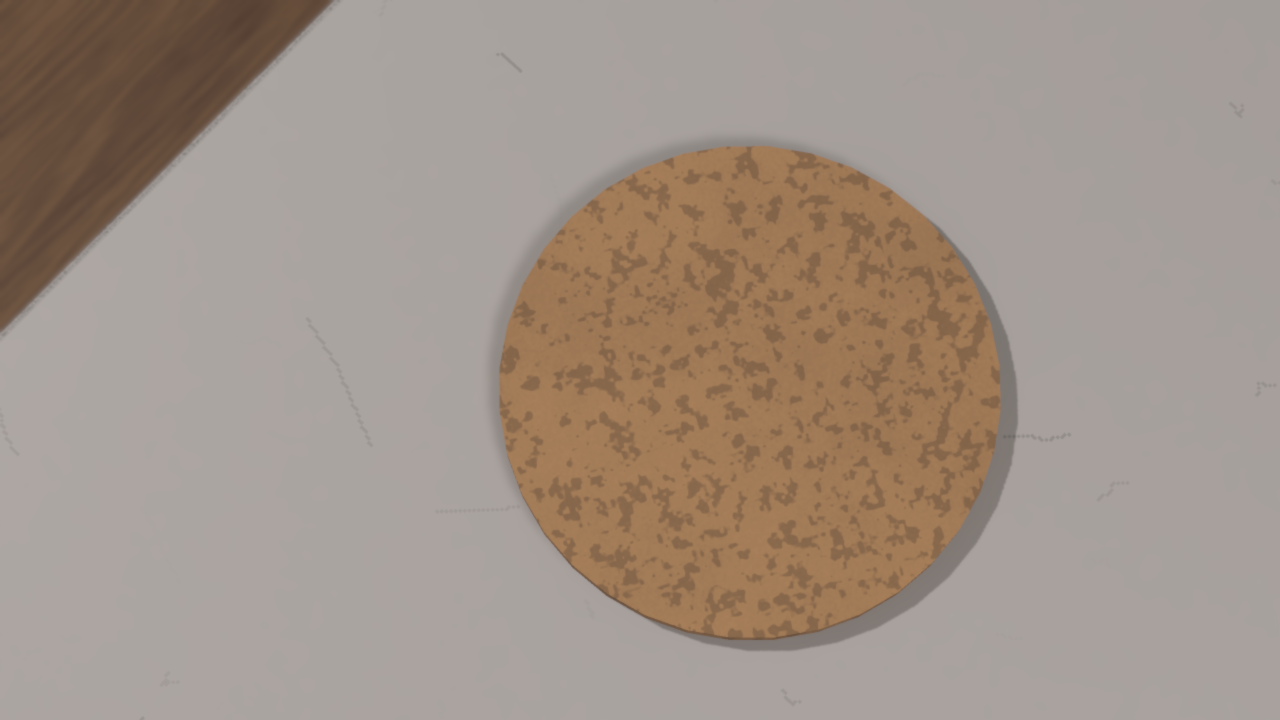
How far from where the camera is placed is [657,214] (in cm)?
59.2

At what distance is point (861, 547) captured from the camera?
1.902ft

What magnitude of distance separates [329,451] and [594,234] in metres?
0.07

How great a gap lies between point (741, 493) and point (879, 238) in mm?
56

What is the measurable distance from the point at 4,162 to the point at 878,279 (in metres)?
1.02

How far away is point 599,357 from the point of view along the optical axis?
0.59 metres

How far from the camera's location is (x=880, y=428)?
0.58m

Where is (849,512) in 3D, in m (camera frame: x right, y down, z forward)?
(0.039, 0.028, 0.581)

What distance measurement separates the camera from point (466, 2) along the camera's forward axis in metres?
0.60

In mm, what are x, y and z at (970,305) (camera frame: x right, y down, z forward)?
(62, -10, 589)

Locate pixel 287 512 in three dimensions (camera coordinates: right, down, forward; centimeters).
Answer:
(-6.6, 2.9, 58.5)

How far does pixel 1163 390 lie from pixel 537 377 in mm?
119

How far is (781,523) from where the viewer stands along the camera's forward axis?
58.0 centimetres

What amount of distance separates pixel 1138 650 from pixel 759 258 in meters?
0.10

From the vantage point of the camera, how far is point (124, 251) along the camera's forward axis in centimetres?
59.5

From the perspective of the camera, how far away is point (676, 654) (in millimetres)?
579

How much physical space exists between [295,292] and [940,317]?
123 mm

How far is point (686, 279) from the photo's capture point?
0.59 m
